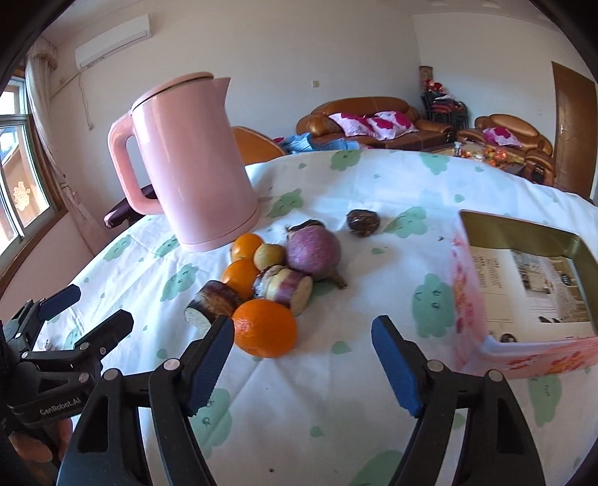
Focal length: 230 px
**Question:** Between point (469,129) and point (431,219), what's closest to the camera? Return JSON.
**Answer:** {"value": "point (431,219)"}

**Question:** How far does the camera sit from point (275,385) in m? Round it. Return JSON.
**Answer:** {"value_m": 0.14}

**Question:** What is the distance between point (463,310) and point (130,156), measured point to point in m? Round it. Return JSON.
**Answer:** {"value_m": 2.56}

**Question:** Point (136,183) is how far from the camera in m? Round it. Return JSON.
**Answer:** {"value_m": 0.27}

